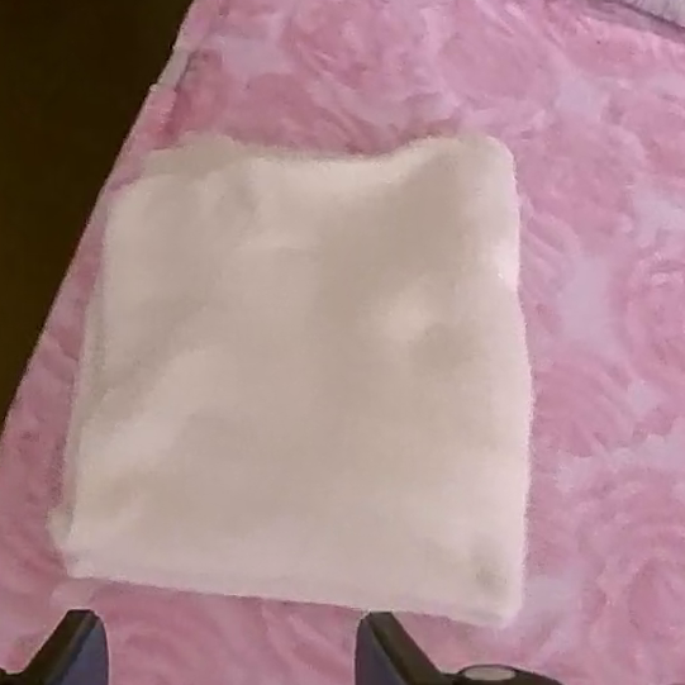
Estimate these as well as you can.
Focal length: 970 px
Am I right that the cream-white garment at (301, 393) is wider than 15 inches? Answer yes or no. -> No
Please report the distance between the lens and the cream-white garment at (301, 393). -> 17.8 inches
